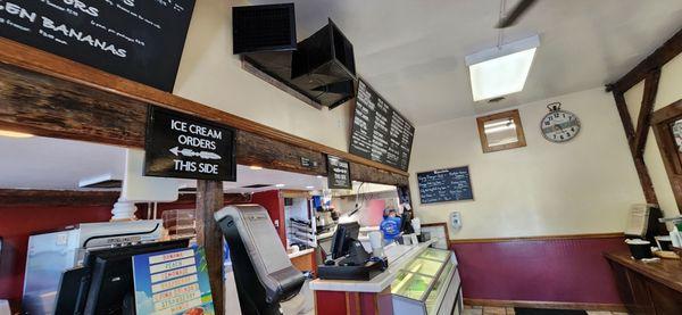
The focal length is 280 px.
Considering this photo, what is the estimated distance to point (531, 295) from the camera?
3984 mm

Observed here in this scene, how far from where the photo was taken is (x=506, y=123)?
4457mm

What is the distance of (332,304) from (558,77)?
3.75 metres

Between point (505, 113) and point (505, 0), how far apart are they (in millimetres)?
2811

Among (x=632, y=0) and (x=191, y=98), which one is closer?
(x=191, y=98)

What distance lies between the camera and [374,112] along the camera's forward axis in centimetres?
331

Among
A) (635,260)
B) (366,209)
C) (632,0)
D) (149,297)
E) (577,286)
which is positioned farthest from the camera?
(366,209)

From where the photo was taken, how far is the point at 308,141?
2180mm

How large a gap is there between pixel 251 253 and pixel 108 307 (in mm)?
557

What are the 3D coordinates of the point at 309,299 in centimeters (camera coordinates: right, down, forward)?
(-57, 258, 506)

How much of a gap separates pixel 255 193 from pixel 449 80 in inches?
169

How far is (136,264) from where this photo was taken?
1.05m

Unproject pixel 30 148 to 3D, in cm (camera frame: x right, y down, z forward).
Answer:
(-184, -5, 165)

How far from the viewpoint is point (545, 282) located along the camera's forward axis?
12.9 ft

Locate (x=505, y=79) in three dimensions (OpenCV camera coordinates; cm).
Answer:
(173, -83, 294)

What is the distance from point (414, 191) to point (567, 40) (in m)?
3.02

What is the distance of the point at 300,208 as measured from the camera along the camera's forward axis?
6320mm

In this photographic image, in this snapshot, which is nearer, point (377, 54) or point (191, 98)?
point (191, 98)

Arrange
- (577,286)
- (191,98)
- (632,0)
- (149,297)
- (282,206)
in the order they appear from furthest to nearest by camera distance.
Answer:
(282,206)
(577,286)
(632,0)
(191,98)
(149,297)

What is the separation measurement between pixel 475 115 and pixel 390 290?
3423 millimetres

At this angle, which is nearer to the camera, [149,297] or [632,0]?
[149,297]

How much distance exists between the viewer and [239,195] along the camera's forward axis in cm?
563

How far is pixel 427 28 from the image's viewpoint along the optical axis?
2.30m
